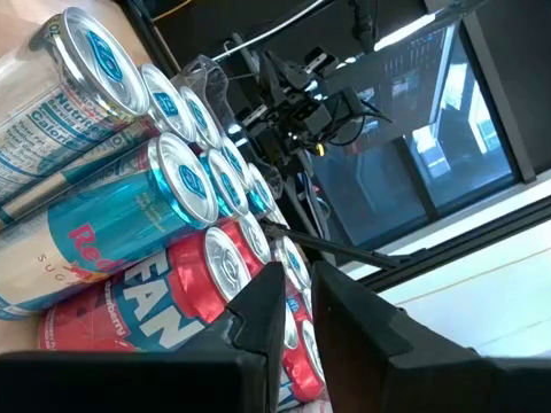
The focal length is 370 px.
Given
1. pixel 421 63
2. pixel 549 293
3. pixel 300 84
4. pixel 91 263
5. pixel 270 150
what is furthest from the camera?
pixel 549 293

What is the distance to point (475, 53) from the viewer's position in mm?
3222

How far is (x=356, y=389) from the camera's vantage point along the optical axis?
69 millimetres

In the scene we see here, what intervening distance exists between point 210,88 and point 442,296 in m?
3.273

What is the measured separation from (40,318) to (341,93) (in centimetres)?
56.5

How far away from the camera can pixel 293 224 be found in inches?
45.15

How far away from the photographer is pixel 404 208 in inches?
135.48

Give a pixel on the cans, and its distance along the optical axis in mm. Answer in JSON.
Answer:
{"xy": [102, 230], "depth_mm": 172}

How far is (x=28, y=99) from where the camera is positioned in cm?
14.6

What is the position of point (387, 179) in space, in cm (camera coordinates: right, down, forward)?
(98.9, -23.9, 337.0)

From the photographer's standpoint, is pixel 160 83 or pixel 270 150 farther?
pixel 270 150

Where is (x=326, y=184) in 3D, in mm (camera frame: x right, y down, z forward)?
(456, -201, 3403)

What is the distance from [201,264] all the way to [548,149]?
161.13 inches

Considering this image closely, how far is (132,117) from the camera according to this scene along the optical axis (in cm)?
16.6

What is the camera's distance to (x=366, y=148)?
1571mm

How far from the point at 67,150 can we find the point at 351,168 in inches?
129.73

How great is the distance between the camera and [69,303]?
0.680ft

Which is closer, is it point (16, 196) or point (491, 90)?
point (16, 196)
